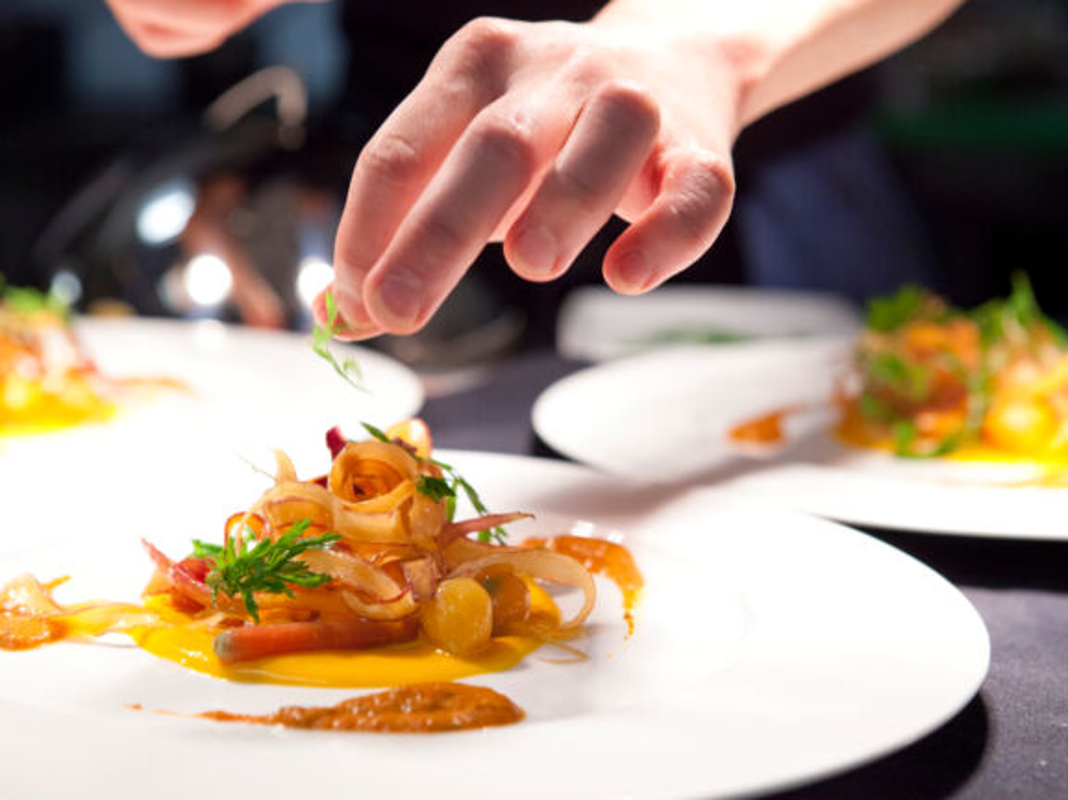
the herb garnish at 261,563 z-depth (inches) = 18.5
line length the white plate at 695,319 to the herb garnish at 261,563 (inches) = 25.1
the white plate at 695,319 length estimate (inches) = 6.5
